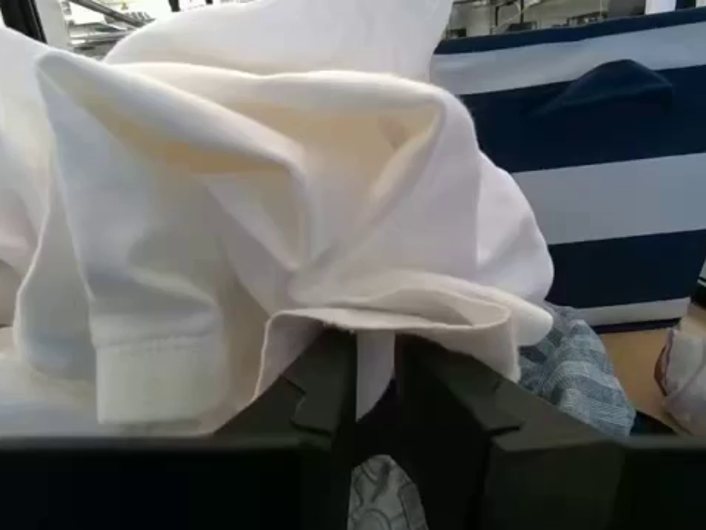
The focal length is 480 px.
Measured from the camera, the surface at column 594, row 97 is 0.351 m away.
From the lens, the white garment near column 259, row 193 is about 0.103 m away.
The estimated depth of the surface at column 241, row 276 from the camera is 0.108 m.
